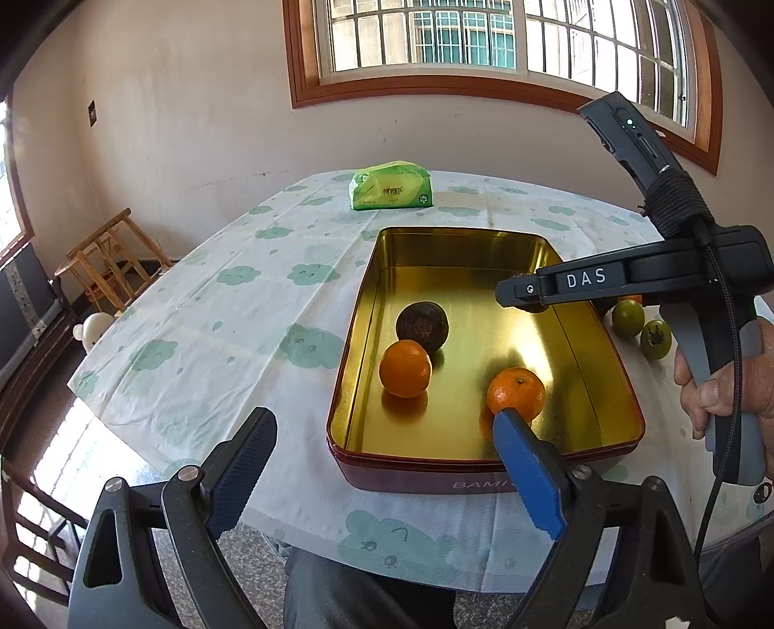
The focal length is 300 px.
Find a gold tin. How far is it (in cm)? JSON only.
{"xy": [624, 387], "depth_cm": 13.6}
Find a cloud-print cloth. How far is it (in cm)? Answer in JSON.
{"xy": [232, 309], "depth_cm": 29.0}
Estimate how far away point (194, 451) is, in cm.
17.1
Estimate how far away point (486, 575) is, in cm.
11.1
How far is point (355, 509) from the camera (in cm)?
14.7
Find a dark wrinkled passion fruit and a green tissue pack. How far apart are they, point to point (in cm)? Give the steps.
Dark wrinkled passion fruit: at (422, 325), depth ≈ 21.8 cm
Green tissue pack: at (391, 186), depth ≈ 44.8 cm
Offset across the image ≈ 23.1 cm
Depth offset = 44.8 - 21.8 = 23.0 cm
Total distance = √(offset across the image² + depth offset²) = √(23.1² + 23.0²) = 32.6 cm
